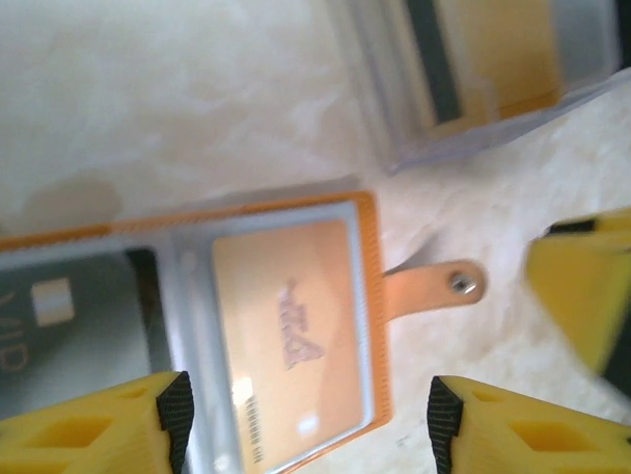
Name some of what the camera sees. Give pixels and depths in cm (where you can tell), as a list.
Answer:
- orange-yellow credit card [289,340]: 14.6 cm
- clear plastic box [490,64]
- dark grey credit card [65,324]: 10.7 cm

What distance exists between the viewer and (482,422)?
6.9 cm

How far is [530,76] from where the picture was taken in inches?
6.17

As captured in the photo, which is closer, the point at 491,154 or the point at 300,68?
the point at 300,68

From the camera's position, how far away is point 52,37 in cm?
11.2

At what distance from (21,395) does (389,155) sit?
15.9 cm

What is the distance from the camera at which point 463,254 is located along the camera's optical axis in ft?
0.723

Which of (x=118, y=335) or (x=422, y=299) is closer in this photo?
(x=118, y=335)

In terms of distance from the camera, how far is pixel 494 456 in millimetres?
63

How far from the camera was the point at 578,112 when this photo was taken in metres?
0.287

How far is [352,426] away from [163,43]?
15.8cm

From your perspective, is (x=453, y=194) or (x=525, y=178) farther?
(x=525, y=178)

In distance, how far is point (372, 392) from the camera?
172mm

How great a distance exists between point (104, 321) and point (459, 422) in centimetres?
9.4

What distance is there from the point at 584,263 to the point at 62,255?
0.453 ft

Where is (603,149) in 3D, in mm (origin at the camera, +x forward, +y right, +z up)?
(313, 219, 67)

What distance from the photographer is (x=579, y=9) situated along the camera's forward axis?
159 millimetres

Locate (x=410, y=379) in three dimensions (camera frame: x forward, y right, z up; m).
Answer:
(0.201, 0.047, -0.071)
